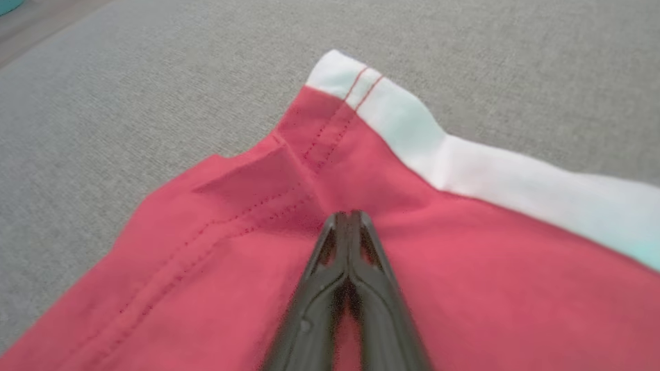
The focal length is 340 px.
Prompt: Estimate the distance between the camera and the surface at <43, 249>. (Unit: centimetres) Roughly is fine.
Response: It's 15 centimetres away.

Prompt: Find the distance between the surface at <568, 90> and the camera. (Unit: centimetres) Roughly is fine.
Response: I'd estimate 13 centimetres.

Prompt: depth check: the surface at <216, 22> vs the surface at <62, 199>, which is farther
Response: The surface at <216, 22>, by depth.

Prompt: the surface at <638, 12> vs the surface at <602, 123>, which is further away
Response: The farther one is the surface at <638, 12>.

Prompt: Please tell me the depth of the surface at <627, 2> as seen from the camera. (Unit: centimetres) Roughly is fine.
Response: About 16 centimetres.

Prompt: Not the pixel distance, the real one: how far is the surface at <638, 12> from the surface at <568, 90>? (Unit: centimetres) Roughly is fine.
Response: roughly 8 centimetres

